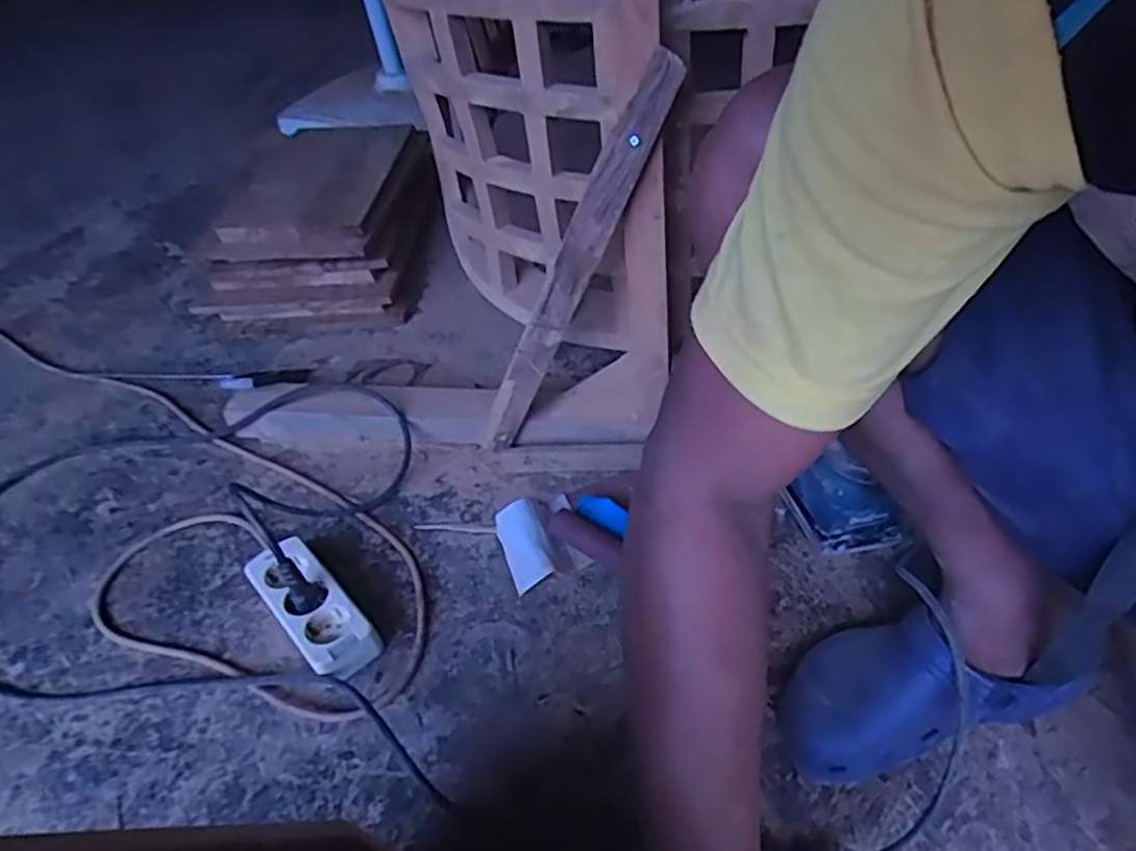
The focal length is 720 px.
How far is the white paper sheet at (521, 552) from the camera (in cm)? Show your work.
Opposite edges: (511, 502), (540, 583)
Actual size: about 8.7 cm
Apparent size = sqrt((540 - 511)^2 + (583 - 502)^2) = 86 px
Depth = focal length * actual size / apparent size = 720 * 8.7 / 86 = 72.8 cm
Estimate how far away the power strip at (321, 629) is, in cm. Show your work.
Opposite edges: (267, 548), (356, 671)
Actual size: about 14.0 cm
Apparent size = sqrt((356 - 267)^2 + (671 - 548)^2) = 152 px
Depth = focal length * actual size / apparent size = 720 * 14.0 / 152 = 66.3 cm
